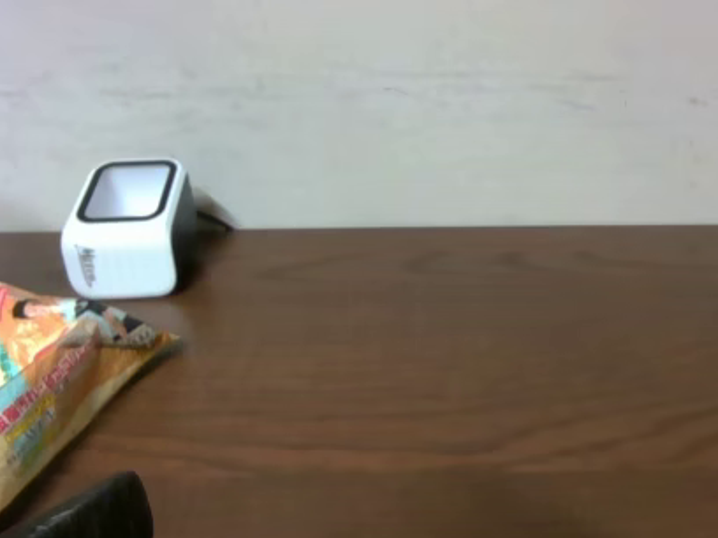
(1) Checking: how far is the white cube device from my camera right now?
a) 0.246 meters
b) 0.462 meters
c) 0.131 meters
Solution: b) 0.462 meters
